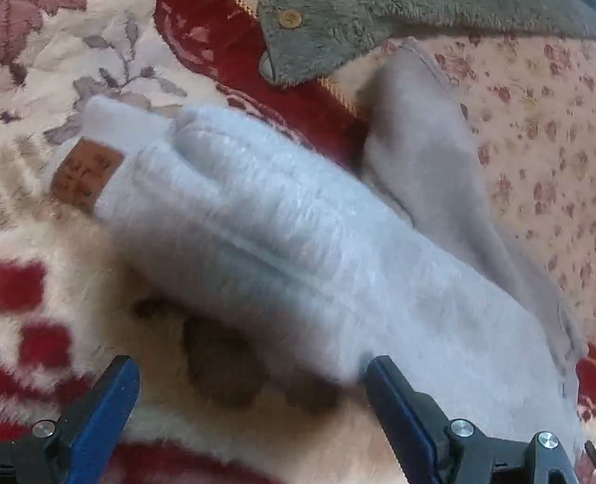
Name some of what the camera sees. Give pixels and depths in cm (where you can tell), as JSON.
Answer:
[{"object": "light grey fleece pants", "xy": [309, 251], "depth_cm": 11.1}, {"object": "pink floral bedcover", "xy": [580, 149]}]

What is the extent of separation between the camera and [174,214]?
10.6 centimetres

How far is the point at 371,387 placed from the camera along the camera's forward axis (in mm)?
110

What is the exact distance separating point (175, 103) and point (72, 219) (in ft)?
0.531

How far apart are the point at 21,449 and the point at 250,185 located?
10.5 cm

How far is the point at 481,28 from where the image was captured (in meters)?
0.363

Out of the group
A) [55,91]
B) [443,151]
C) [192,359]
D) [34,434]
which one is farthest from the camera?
[443,151]

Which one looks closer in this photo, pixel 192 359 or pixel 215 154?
pixel 215 154

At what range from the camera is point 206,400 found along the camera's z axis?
5.21 inches

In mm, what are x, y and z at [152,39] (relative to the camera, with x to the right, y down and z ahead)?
(-141, -216, 274)

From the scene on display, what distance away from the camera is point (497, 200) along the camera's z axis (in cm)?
44.1

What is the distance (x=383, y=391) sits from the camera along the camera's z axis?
0.100m

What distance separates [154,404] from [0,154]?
17.7 centimetres

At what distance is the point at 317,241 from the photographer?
0.367ft

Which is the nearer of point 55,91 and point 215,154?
point 215,154

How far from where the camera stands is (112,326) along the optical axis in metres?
0.126

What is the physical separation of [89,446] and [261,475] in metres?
0.094

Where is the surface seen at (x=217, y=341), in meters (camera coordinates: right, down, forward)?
(-0.038, 0.047, 0.151)
